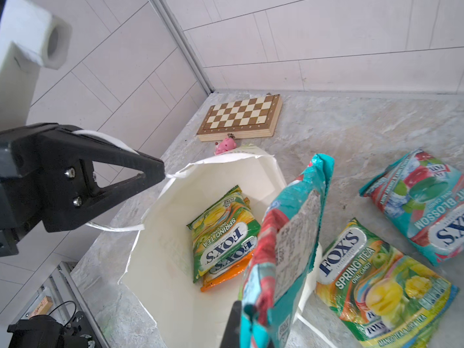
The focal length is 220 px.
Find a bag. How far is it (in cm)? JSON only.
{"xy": [386, 295], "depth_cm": 29.1}
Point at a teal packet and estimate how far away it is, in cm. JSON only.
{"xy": [445, 210], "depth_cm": 31.0}
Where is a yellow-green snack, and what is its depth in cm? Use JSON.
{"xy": [227, 224], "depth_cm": 39.2}
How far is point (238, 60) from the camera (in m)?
0.68
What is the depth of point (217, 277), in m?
0.35
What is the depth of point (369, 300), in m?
0.29
